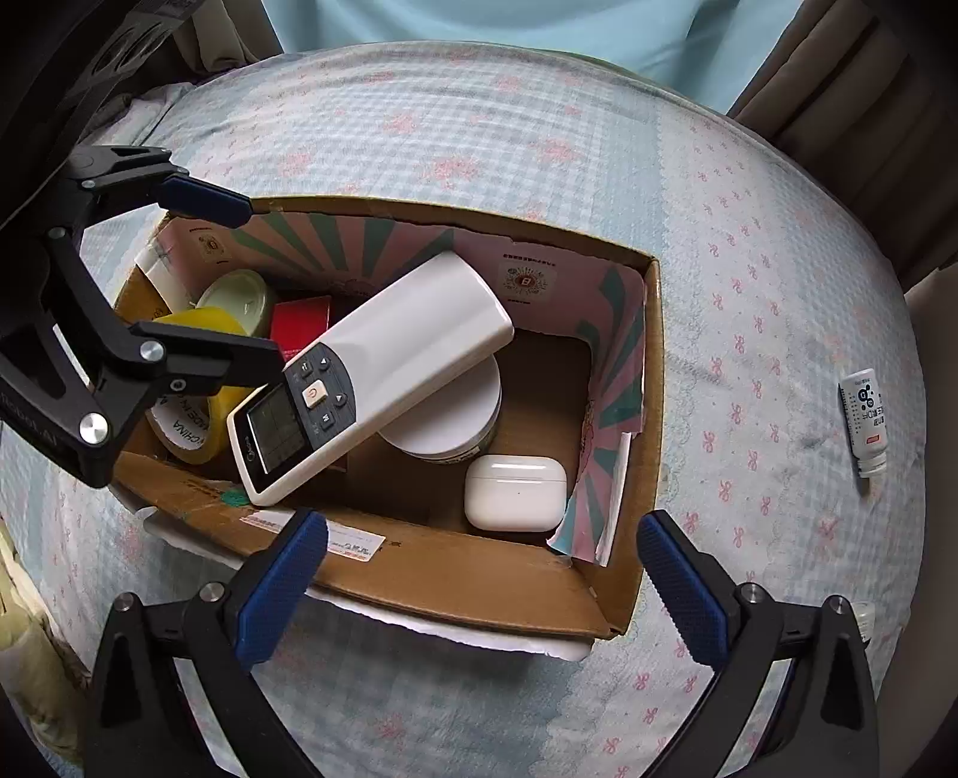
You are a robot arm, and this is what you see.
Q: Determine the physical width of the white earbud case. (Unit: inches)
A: ~2.3 in
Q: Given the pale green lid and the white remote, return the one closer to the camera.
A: the white remote
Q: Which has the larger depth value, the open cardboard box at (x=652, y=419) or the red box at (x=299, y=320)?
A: the red box
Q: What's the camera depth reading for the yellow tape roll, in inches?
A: ~8.1 in
